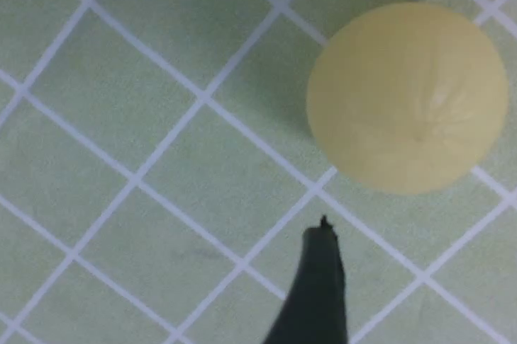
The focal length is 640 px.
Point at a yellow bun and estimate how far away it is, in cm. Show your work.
Location: (408, 79)
Opposite edges: (337, 168), (477, 27)
Size in the image = √((477 − 337)² + (168 − 27)²) = 199 px
True size ≈ 5.5 cm
Depth = focal length × true size ÷ size in the image = 640 × 5.5 ÷ 199 = 17.7 cm
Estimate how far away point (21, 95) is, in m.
0.221
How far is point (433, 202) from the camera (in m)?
0.217
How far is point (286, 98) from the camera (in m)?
0.213
